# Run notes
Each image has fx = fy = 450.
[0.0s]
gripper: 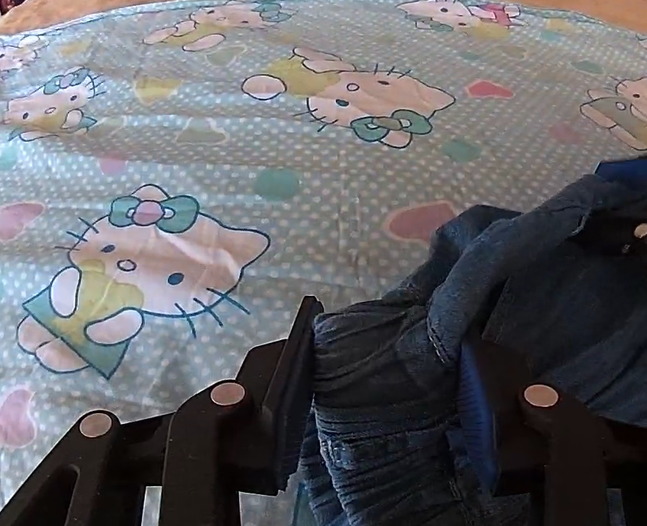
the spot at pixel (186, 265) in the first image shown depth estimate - 195 mm
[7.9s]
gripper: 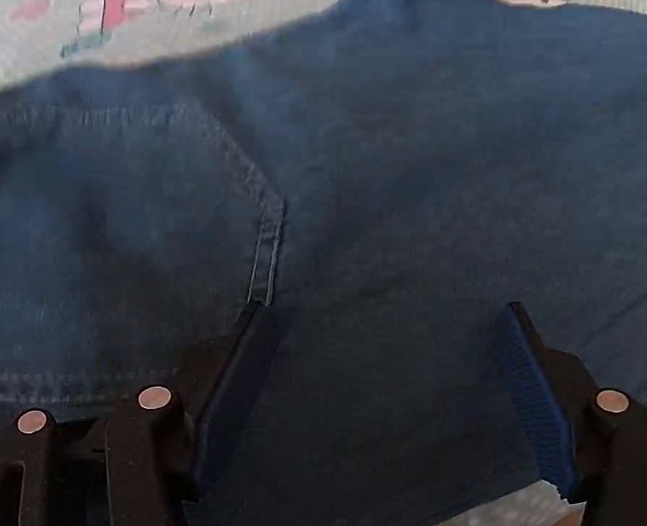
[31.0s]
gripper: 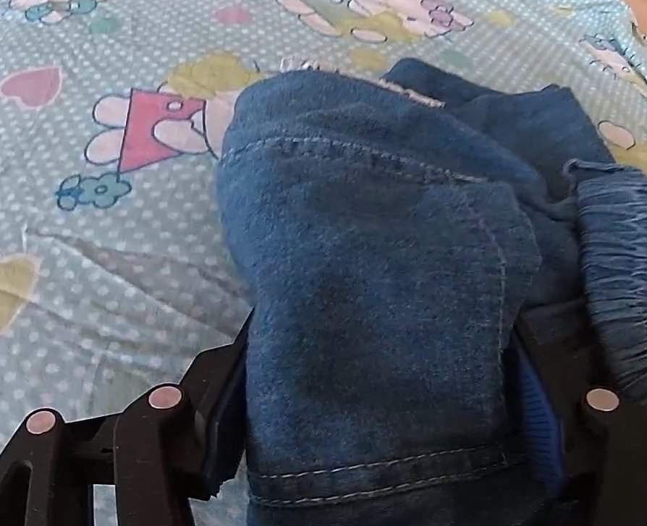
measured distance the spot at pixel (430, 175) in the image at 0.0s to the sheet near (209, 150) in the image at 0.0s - 122 mm
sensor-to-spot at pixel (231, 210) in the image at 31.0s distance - 119 mm
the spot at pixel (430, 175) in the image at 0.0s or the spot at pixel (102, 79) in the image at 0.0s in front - The spot at pixel (430, 175) in the image at 0.0s
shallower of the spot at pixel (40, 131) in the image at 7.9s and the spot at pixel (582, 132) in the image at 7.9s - The spot at pixel (40, 131) in the image at 7.9s
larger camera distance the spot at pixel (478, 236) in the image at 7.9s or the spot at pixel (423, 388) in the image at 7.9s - The spot at pixel (478, 236) in the image at 7.9s
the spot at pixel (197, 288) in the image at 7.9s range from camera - 124 mm
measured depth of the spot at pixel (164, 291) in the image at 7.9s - 121 mm
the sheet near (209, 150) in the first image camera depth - 238 mm
